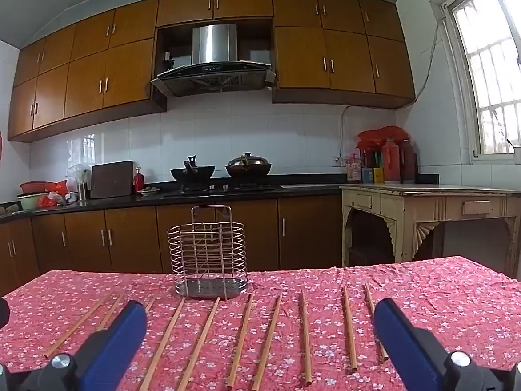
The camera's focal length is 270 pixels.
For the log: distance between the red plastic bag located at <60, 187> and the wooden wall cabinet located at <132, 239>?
112.0 centimeters
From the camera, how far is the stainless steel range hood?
160.8 centimeters
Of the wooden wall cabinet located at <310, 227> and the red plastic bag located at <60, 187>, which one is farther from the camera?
the red plastic bag
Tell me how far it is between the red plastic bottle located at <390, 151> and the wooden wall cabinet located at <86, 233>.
226.0 centimeters
